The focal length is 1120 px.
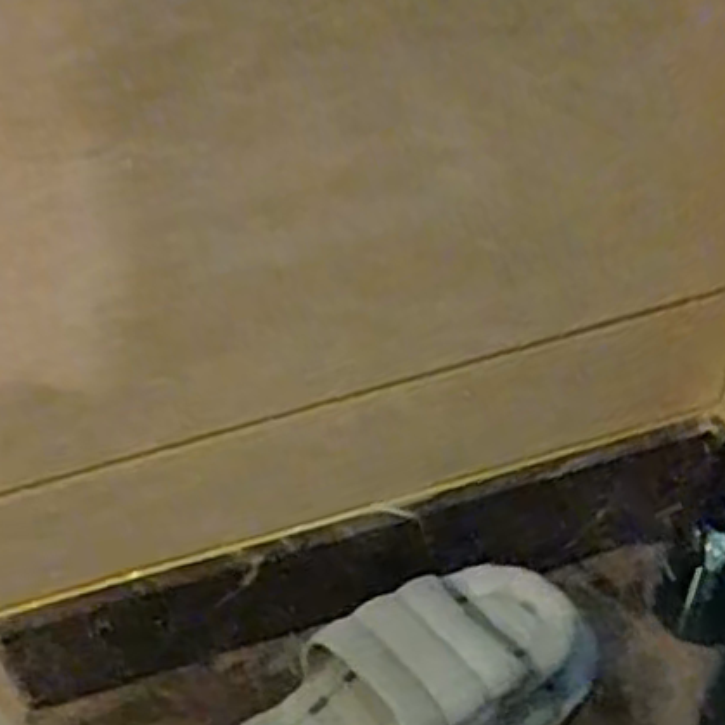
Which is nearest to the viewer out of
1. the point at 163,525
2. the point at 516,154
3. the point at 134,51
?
the point at 134,51

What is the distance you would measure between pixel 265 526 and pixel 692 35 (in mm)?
400

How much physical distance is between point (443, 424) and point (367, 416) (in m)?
0.060

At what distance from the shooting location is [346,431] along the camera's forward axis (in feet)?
2.403

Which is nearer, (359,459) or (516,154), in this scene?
(516,154)

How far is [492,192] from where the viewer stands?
66.0 centimetres

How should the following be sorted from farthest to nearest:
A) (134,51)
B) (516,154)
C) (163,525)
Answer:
(163,525) > (516,154) > (134,51)

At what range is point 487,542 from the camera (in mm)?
855

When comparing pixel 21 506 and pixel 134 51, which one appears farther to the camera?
pixel 21 506

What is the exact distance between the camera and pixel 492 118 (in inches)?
24.70

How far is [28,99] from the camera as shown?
1.801ft

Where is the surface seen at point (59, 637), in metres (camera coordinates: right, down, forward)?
(-0.205, 0.186, 0.744)

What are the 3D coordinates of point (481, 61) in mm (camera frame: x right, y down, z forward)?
(61, -153, 599)

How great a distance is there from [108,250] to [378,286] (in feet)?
0.529

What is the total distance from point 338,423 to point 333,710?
186 millimetres

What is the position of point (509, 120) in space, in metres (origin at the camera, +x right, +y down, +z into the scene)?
(0.080, -0.129, 0.627)

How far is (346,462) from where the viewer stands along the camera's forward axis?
752 millimetres

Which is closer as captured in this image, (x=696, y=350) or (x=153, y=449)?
(x=153, y=449)

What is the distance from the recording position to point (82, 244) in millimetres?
609

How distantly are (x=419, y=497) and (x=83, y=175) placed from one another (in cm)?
34.1

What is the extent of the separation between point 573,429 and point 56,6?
1.494ft

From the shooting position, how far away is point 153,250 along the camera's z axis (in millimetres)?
622

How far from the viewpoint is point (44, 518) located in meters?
0.695
